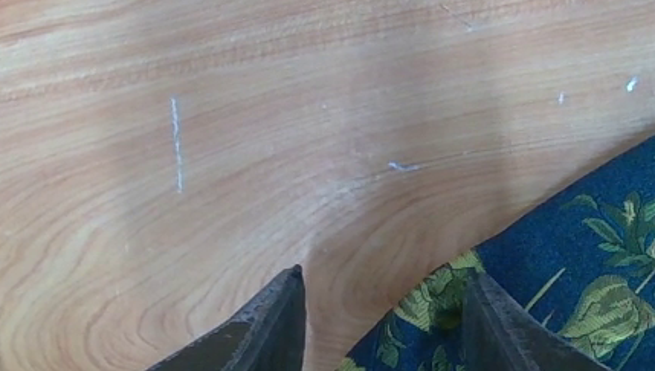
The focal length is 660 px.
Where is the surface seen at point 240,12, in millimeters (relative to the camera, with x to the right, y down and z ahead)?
(-20, -40, 157)

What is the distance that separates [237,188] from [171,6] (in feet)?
0.149

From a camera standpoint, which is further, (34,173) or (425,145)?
(34,173)

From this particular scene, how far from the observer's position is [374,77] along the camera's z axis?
0.151m

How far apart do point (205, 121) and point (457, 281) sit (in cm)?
7.1

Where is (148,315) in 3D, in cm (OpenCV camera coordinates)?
(-4.5, 3.3, 17.2)

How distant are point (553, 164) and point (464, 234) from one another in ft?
0.083

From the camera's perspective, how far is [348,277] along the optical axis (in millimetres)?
158

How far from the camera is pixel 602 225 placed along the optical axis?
0.443ft

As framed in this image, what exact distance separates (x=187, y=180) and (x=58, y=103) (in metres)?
0.038

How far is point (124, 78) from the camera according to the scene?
166mm

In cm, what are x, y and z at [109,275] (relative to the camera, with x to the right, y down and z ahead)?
(-5.5, 2.3, 17.4)

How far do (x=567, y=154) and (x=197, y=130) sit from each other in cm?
8.7

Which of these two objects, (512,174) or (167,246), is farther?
(167,246)

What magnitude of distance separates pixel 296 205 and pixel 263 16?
4.5 centimetres

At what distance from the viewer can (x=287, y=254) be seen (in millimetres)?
161

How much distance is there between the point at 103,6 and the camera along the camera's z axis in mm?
165

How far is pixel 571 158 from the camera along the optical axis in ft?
0.464

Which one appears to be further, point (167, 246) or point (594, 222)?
point (167, 246)

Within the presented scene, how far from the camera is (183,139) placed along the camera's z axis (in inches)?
6.46

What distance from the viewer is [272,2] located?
15.5 centimetres
